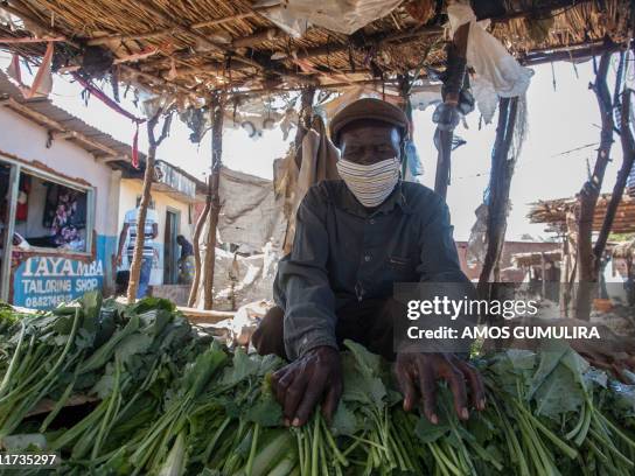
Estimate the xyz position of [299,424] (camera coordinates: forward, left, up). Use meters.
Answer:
(1.31, 0.06, -0.58)

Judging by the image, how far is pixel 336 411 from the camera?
1.38 meters

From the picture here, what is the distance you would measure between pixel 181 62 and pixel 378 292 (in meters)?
3.07

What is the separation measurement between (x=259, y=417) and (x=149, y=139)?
454cm

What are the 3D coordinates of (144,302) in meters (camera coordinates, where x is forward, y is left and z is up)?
(2.08, 0.84, -0.32)

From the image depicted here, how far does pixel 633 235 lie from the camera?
16371mm

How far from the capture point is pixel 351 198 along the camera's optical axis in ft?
6.97

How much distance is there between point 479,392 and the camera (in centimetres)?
135

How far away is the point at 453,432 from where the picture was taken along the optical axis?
1.27 meters

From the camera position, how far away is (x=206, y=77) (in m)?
4.31

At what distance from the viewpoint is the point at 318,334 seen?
1.57m

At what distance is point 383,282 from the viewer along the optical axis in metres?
2.04

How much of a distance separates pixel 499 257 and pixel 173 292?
29.1 feet

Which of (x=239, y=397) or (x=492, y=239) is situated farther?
(x=492, y=239)

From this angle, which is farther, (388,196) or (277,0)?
(277,0)

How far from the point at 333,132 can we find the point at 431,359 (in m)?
1.27

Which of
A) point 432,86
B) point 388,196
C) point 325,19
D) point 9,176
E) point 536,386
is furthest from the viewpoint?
point 9,176

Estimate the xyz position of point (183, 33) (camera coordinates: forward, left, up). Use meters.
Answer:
(3.28, 1.02, 1.57)

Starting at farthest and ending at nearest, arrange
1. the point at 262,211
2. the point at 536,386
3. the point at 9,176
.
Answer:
the point at 9,176 > the point at 262,211 > the point at 536,386

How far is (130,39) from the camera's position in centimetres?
343

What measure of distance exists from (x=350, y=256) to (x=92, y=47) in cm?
312

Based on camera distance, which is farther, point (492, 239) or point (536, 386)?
point (492, 239)

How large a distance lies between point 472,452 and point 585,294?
2865 mm
